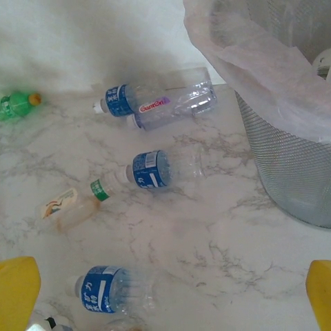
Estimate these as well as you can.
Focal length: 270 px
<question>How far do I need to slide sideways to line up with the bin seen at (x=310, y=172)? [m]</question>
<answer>Something like 0.126 meters right.</answer>
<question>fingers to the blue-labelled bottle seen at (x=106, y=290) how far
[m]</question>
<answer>0.327 meters from the fingertips.</answer>
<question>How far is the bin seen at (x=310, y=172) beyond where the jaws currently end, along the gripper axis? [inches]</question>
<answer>Estimated 6.2 inches.</answer>
